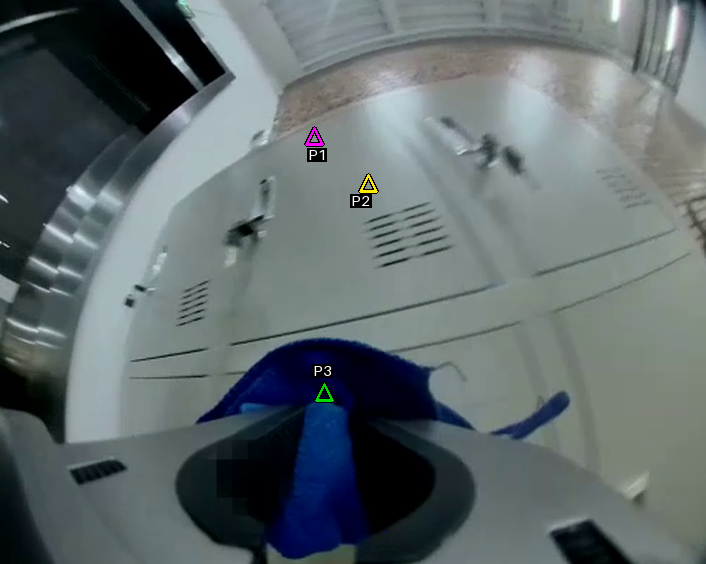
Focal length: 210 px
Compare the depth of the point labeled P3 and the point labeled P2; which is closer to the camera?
point labeled P3
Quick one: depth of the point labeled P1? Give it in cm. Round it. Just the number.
34
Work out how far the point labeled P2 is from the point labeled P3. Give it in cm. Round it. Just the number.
22
